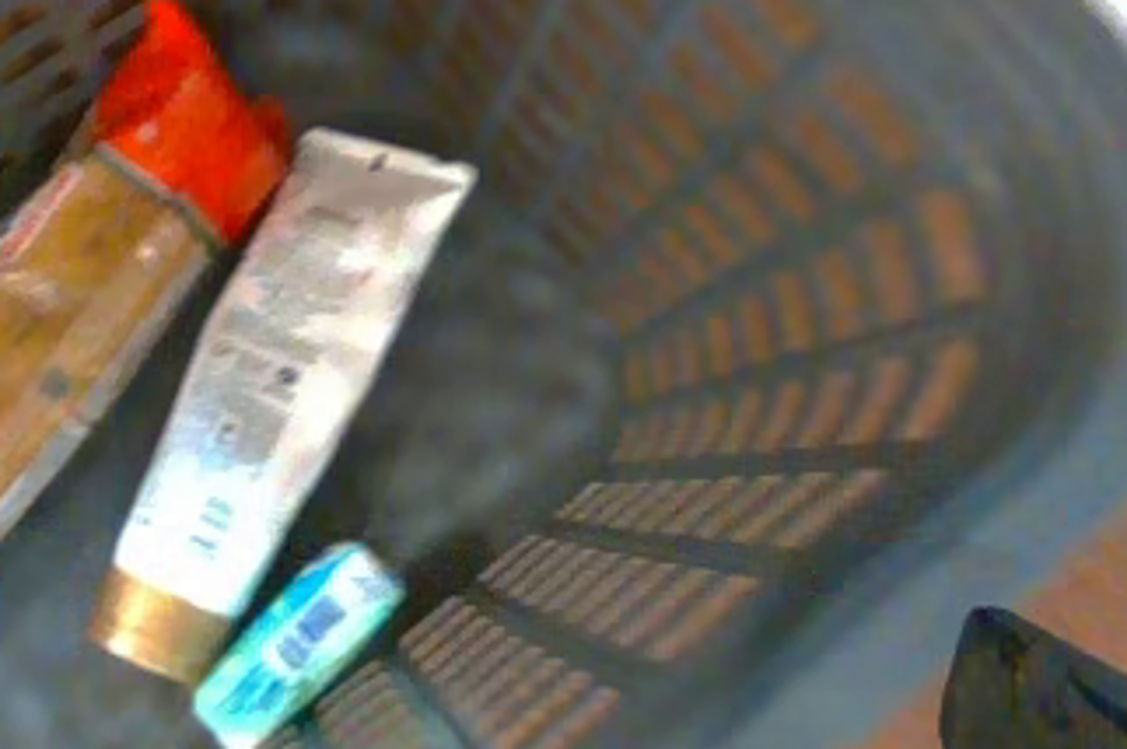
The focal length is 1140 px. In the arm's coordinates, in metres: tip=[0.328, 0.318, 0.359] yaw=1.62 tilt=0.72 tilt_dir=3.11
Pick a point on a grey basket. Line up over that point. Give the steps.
Grey basket: pixel (922, 246)
Where the gripper would land: (336, 612)
Error right in the image ≈ 0.127 m
Error up in the image ≈ 0.082 m
Image right, in the arm's axes = (cos(yaw), sin(yaw)) = (cos(1.62), sin(1.62)) = (-0.049, 0.999)
Image up, in the arm's axes = (-sin(yaw), cos(yaw)) = (-0.999, -0.049)
Move = error right × image right + error up × image up = 0.127 × (-0.049, 0.999) + 0.082 × (-0.999, -0.049) = (-0.088, 0.123) m
Target = tip + move = (0.328, 0.318) + (-0.088, 0.123) = (0.240, 0.441) m
Length of the move = √((-0.088)² + 0.123²) = 0.151 m
Lined up before moving (within 0.02 m)? 0.151 ≥ 0.02, so no
